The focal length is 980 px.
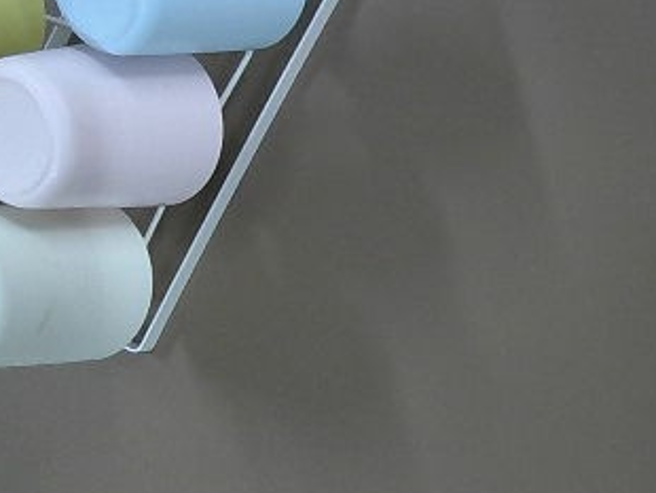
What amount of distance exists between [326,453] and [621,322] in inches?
6.30

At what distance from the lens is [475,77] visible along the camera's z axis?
48.6cm

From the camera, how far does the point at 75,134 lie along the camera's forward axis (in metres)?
0.374

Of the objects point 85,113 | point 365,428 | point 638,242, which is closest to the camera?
point 85,113

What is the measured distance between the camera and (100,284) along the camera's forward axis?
1.341 feet

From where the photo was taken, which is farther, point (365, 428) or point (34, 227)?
point (365, 428)

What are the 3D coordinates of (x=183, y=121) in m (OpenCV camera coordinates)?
(-0.058, -0.051, 0.410)

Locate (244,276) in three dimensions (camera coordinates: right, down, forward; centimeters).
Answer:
(-4.3, 1.5, 51.3)

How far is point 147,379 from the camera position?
1.722ft

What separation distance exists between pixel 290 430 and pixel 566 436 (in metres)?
0.138

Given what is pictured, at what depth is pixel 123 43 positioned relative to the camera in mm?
379

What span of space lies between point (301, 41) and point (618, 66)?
6.24 inches

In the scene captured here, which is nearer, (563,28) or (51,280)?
(51,280)

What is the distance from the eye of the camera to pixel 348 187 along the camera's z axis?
1.644ft

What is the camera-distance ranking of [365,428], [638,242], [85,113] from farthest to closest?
[365,428] → [638,242] → [85,113]

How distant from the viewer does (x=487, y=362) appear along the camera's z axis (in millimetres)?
475

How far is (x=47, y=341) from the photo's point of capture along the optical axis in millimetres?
395

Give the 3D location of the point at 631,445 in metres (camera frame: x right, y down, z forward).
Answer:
(0.144, 0.094, 0.453)

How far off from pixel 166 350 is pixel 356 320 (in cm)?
10.3

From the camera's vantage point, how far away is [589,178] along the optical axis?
1.531ft

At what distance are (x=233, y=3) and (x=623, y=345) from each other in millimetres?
236

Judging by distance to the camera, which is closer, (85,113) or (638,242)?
(85,113)

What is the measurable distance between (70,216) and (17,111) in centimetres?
5.1
